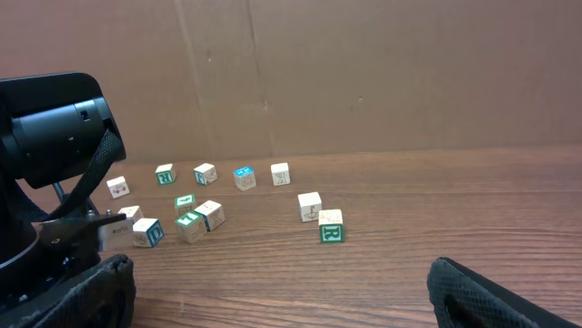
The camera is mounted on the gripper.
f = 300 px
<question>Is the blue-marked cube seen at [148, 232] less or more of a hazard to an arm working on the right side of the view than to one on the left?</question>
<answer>less</answer>
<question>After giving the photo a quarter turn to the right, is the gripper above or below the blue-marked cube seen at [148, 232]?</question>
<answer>below</answer>
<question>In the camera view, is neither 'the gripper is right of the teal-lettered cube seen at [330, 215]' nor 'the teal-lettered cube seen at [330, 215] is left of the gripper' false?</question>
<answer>no</answer>
